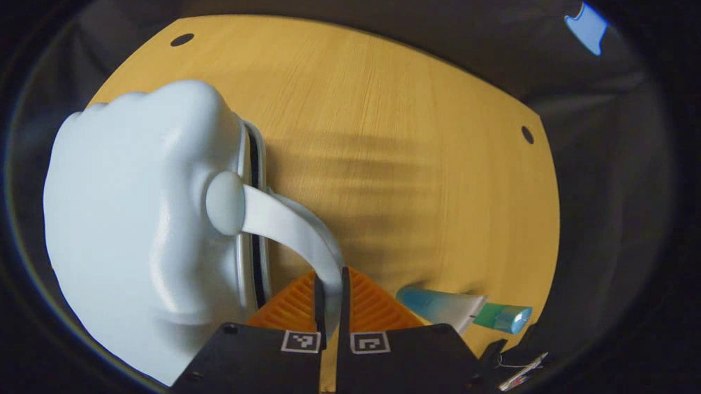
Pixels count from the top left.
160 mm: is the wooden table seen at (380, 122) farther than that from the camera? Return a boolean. true
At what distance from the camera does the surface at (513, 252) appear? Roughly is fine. approx. 29 cm
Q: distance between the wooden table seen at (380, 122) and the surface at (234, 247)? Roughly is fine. approx. 22 cm
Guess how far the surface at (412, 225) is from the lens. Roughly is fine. approx. 25 cm
